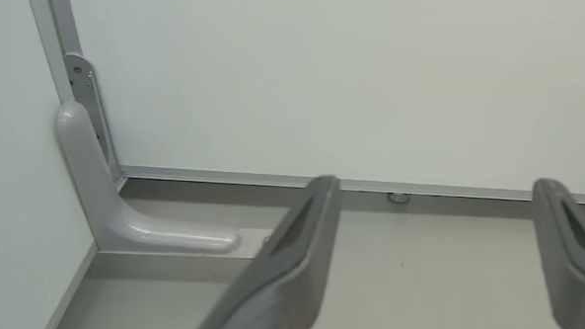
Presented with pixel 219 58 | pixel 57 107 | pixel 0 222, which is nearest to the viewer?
pixel 0 222

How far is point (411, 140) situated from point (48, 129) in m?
0.404

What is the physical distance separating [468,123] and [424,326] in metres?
0.275

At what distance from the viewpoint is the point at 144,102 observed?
0.649m

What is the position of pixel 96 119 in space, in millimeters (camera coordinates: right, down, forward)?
(-231, -56, 661)

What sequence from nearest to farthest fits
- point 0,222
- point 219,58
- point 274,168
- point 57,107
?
point 0,222 → point 57,107 → point 219,58 → point 274,168

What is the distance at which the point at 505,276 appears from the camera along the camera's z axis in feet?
2.133

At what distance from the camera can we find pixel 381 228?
2.402 feet

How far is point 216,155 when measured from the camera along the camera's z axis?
69.0cm

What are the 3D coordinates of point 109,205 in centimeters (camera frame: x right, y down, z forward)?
(-19.0, 4.5, 58.3)

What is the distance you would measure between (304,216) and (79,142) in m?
0.475

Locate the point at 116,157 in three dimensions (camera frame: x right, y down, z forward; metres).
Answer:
(-0.222, -0.009, 0.707)

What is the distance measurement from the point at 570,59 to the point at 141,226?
55.3 centimetres

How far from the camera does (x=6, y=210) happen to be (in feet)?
1.481

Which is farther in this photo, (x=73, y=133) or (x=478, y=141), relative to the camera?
(x=478, y=141)

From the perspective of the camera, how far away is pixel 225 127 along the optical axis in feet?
2.171

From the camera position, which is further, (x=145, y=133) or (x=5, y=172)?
(x=145, y=133)

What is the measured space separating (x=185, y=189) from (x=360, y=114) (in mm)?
313

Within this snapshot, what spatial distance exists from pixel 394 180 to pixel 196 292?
0.981 feet

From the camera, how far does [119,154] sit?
705mm

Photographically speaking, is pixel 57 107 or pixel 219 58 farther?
pixel 219 58

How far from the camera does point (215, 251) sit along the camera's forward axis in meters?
0.608

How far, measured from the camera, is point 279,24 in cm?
56.5
